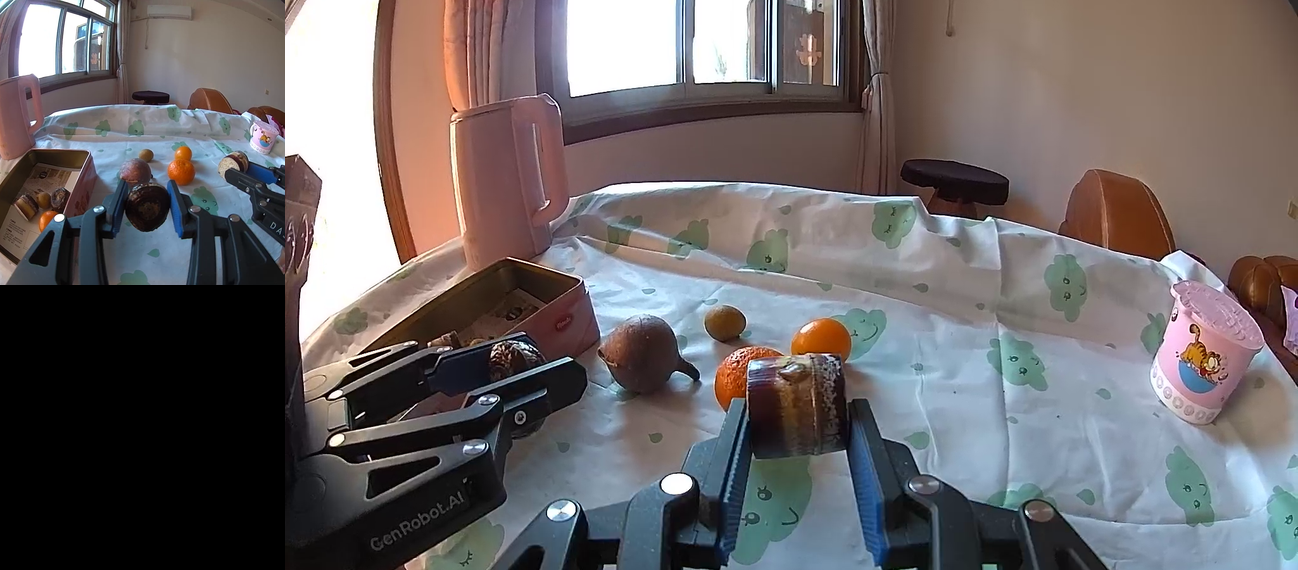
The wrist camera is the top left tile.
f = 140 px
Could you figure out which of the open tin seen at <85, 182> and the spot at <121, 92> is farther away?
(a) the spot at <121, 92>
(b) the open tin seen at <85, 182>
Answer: a
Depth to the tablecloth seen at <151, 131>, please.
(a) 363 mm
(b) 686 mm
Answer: a
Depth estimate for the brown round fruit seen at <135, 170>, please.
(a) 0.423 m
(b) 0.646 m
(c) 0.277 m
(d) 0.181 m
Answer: d
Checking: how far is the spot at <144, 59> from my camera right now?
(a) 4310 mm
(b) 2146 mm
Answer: b
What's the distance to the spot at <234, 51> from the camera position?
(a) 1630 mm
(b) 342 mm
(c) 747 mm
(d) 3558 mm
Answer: a
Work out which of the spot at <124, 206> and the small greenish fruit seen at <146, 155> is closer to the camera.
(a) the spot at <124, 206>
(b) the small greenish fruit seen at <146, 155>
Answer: a
